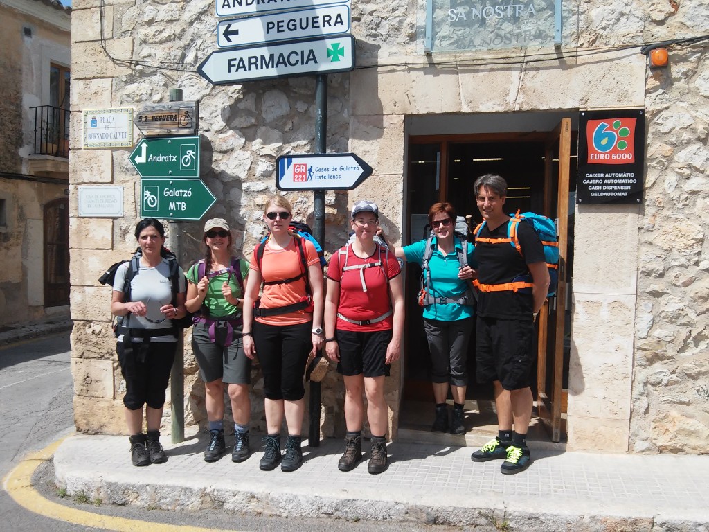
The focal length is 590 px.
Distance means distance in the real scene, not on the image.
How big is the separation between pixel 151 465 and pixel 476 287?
2523mm

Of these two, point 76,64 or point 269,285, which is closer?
point 269,285

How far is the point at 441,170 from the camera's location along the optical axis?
5.09 m

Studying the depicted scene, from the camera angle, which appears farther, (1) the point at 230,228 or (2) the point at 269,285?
(1) the point at 230,228

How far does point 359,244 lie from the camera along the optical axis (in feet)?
12.6

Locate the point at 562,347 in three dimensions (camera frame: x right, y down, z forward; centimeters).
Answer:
(144, 56, 405)

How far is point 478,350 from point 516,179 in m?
2.82

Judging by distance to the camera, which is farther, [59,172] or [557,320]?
[59,172]

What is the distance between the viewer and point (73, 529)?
134 inches

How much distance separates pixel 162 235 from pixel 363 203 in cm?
143

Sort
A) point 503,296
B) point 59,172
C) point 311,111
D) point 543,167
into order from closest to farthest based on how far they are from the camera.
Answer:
point 503,296 → point 311,111 → point 543,167 → point 59,172

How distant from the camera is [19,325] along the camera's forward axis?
11.8 metres

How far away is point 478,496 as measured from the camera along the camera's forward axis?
11.1ft

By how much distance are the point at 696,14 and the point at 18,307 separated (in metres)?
12.5

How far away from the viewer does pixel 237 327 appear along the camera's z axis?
159 inches

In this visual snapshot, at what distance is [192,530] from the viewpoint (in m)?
3.34

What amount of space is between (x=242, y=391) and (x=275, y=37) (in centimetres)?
260

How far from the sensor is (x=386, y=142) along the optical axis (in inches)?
169

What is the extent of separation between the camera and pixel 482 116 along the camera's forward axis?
4.52 metres

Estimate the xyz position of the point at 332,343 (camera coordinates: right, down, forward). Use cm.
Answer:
(-14, 51, 383)

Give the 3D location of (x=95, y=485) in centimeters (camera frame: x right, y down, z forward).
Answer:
(-166, 141, 377)

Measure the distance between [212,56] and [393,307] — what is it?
2.38 m

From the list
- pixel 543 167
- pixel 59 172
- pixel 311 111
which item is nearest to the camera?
pixel 311 111
